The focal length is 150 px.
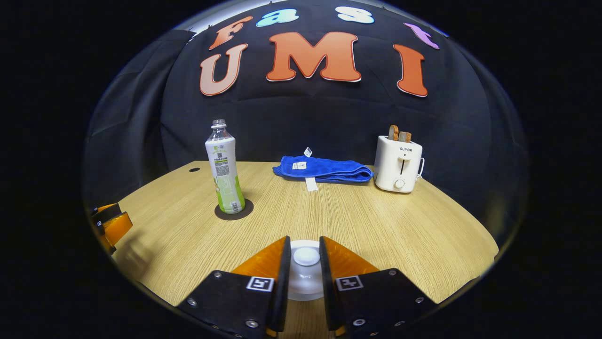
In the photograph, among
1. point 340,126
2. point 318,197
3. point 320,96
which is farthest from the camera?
point 340,126

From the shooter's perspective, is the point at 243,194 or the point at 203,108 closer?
the point at 243,194

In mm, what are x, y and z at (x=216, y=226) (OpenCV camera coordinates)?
(-172, 122, 258)

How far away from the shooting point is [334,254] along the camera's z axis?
10.5 centimetres

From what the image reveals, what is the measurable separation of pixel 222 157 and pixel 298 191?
239mm

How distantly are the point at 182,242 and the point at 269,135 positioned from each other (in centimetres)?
56.5

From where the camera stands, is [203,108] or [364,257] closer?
[364,257]

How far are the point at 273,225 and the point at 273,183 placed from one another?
0.702 feet

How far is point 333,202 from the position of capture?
1.199ft

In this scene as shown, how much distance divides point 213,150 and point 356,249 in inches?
12.39

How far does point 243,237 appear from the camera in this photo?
0.238 metres

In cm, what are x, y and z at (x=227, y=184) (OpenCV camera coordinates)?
(-14.4, 2.3, 27.6)

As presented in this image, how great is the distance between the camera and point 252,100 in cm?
55.8

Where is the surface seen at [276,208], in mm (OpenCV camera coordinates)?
(-54, 89, 337)

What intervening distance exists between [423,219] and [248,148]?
727 mm

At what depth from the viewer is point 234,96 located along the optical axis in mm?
548

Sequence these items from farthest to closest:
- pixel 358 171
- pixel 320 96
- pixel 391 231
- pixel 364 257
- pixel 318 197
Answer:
pixel 320 96 > pixel 358 171 > pixel 318 197 > pixel 391 231 > pixel 364 257

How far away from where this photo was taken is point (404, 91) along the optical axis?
0.446m

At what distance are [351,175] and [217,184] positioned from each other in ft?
1.290

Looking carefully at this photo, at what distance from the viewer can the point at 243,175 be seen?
534mm

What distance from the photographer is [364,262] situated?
0.287 ft

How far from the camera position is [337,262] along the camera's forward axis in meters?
0.092

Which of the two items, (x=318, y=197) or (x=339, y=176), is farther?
(x=339, y=176)
